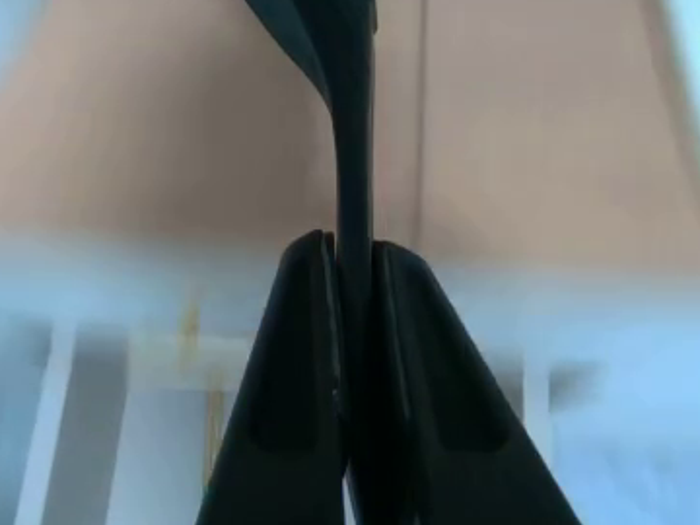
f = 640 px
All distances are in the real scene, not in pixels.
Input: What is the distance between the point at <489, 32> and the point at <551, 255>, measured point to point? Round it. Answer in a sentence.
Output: I get 4 inches.
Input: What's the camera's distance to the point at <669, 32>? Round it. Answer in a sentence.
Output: It's 10 inches away.
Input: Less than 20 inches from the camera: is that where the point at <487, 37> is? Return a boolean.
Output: True
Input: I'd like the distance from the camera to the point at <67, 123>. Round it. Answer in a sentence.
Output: It's 9 inches away.
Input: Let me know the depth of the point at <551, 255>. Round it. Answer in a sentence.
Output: The depth is 9 inches.
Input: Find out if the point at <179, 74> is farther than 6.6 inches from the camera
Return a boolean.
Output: True
